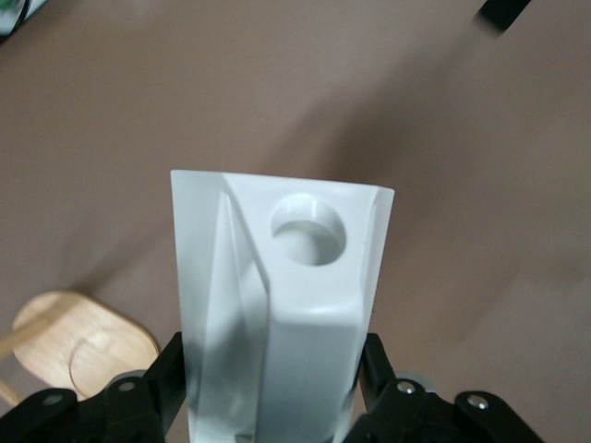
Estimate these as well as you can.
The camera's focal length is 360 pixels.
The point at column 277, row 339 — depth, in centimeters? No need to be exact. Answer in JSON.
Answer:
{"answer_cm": 12}
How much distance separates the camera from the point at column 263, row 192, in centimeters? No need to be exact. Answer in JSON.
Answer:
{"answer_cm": 13}
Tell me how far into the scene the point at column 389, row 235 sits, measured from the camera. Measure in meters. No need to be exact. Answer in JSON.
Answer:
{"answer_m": 0.61}
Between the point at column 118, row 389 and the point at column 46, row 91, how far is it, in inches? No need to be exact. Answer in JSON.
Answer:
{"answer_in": 23}
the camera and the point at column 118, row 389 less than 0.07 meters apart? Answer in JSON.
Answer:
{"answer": false}
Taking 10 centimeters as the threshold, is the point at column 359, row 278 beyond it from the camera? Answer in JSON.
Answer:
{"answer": true}
